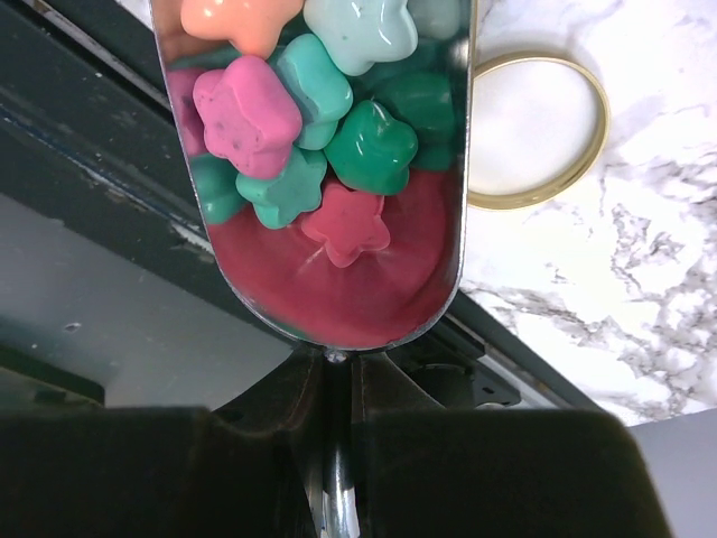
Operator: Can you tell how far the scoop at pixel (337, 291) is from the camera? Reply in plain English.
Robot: Measured from the camera, the scoop at pixel (337, 291) is 10.2 cm away.
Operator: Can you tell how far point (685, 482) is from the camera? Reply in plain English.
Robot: Measured from the camera, point (685, 482) is 47.3 cm away.
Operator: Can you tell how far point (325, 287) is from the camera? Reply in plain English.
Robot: Measured from the camera, point (325, 287) is 10.2 cm away.
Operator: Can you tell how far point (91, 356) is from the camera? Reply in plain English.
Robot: Measured from the camera, point (91, 356) is 43.3 cm away.
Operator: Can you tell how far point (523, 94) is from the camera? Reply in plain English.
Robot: Measured from the camera, point (523, 94) is 20.8 cm away.
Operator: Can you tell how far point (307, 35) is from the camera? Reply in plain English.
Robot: Measured from the camera, point (307, 35) is 8.0 cm away.
